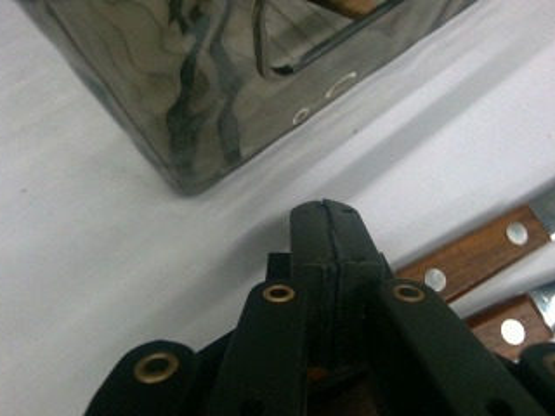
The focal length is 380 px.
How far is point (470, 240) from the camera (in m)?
0.106
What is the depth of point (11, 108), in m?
0.134
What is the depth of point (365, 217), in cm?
11.8
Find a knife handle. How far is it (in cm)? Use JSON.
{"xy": [455, 267], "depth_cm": 10.3}
